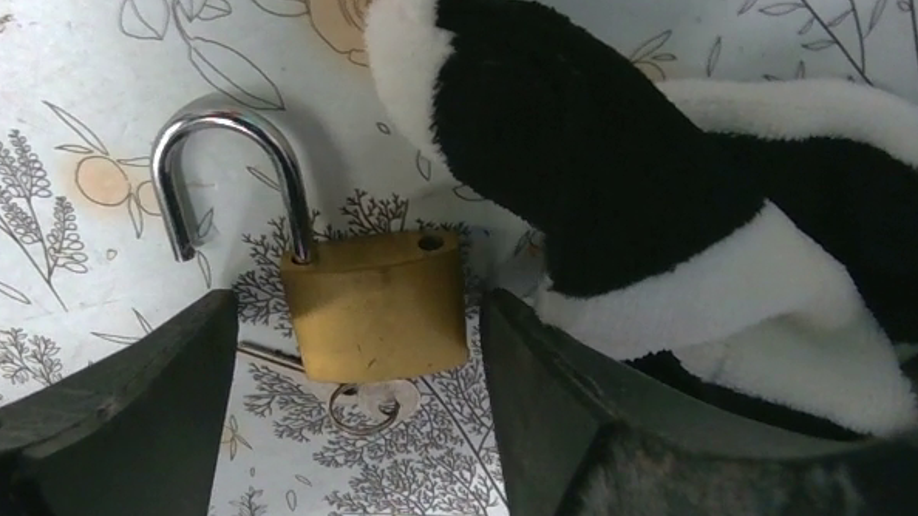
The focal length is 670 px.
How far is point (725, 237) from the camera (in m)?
0.109
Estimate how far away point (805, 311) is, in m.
0.120
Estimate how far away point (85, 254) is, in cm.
14.4
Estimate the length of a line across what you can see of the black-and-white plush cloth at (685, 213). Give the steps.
Real span ≈ 5.0 cm
Endpoints: (649, 353), (720, 82)
Span in pixels = √((720 − 649)² + (353 − 82)²) = 280 px
